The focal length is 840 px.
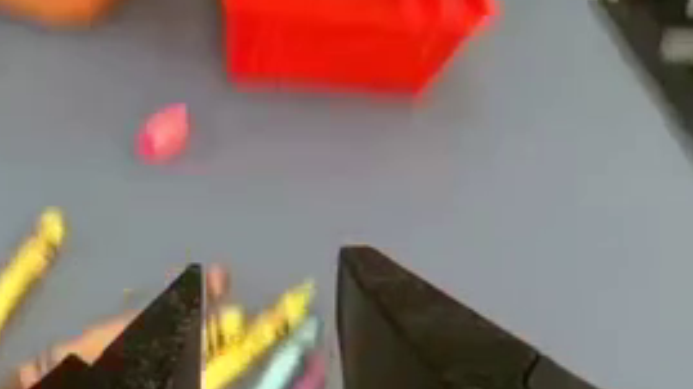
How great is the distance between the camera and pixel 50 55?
354 mm

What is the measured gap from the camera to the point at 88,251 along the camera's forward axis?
0.956 feet

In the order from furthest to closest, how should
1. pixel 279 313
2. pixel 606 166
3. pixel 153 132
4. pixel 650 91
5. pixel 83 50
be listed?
pixel 650 91 → pixel 606 166 → pixel 83 50 → pixel 153 132 → pixel 279 313

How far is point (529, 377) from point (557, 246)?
0.936 feet

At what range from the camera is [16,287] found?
0.267 metres

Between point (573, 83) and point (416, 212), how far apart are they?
0.432ft

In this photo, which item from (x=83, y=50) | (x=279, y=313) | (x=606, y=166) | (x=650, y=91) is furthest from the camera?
(x=650, y=91)

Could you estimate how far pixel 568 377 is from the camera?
7.7 centimetres

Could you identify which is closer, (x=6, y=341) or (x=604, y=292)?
(x=6, y=341)

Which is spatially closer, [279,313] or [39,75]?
[279,313]

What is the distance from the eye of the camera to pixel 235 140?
13.66 inches

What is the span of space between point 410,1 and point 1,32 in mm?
201

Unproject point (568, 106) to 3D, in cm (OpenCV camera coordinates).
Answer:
(10.0, -4.2, 41.6)

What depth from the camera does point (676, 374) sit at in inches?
12.77

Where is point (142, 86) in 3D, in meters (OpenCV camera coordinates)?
(-0.089, -0.047, 0.355)

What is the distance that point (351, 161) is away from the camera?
35.6cm

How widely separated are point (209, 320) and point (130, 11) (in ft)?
0.583

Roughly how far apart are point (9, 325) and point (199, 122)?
124mm

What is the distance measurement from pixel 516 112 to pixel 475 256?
9.6 centimetres

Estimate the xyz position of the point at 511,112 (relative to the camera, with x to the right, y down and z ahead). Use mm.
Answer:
(73, -38, 404)

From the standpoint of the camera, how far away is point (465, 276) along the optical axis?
0.329 meters

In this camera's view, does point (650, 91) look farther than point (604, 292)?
Yes

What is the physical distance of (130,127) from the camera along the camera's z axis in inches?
13.25
